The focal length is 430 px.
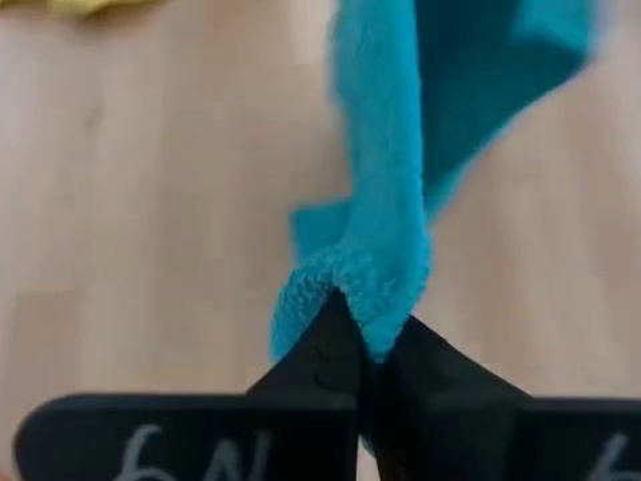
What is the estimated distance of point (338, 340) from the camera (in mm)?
77

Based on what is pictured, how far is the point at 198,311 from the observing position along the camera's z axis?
26.7 cm

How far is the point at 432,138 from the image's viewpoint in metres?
0.20

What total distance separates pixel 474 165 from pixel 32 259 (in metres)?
0.30

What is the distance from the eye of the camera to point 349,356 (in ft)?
0.23

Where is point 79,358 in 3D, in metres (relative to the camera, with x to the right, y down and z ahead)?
(-0.145, 0.071, 0.255)

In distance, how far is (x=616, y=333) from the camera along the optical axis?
0.28 m

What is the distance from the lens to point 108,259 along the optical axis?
0.27 metres

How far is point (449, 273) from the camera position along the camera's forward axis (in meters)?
0.28

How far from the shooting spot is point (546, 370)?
270 millimetres

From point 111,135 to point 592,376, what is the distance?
35.3cm

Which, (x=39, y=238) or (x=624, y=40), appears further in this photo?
(x=624, y=40)

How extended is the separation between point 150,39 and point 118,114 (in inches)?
2.66

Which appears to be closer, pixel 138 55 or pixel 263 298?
pixel 263 298

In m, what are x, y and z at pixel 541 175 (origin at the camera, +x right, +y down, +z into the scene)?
(0.156, -0.046, 0.310)

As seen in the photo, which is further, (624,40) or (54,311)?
(624,40)

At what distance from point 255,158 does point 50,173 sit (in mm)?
140
